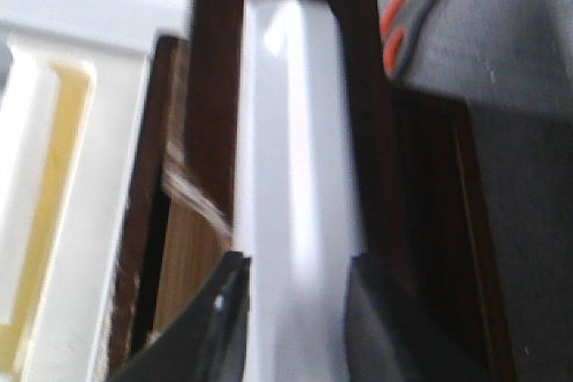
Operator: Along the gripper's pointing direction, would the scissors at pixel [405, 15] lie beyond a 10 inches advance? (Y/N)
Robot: Y.
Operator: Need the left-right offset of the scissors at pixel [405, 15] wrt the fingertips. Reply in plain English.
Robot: The side offset from the fingertips to the scissors at pixel [405, 15] works out to 9.8 centimetres to the right.
